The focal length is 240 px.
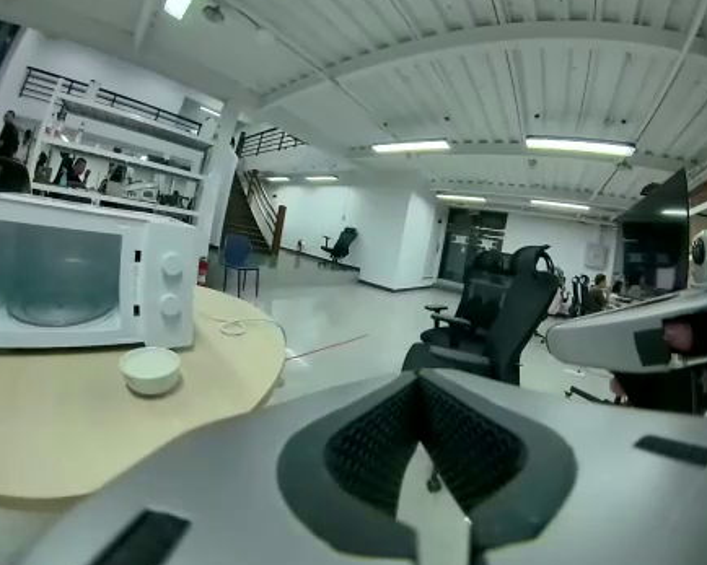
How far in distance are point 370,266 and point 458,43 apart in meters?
4.448

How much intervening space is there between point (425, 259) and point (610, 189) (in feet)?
13.503

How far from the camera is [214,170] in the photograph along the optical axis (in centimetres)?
302.2

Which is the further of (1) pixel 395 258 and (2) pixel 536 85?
(1) pixel 395 258

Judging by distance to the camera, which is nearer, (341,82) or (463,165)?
(341,82)

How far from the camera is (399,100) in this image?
8.374 feet

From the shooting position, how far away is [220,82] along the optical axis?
2.686 meters

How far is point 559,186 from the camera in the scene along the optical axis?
3.491 meters

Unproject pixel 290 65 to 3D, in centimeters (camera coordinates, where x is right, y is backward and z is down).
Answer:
(-88.8, -231.0, -248.3)

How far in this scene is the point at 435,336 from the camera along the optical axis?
1.647 metres

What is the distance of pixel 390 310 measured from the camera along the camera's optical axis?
13.024ft

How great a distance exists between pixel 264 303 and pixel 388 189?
132.95 inches

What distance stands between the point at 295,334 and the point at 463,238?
387.0 centimetres

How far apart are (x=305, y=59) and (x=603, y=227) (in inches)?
222.56

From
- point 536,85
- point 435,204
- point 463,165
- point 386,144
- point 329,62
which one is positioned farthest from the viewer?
point 435,204

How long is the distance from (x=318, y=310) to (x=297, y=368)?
153.3 cm

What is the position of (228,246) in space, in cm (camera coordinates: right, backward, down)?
(-169.9, -329.4, -44.7)

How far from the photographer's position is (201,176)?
2.825 meters

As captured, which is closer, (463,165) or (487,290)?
(487,290)

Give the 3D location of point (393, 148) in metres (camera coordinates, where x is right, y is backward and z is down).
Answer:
(0.514, -3.220, -1.937)

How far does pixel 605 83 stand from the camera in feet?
3.313

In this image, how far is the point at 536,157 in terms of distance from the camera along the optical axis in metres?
2.601

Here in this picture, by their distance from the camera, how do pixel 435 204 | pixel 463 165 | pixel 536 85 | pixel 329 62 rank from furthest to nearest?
pixel 435 204
pixel 463 165
pixel 329 62
pixel 536 85
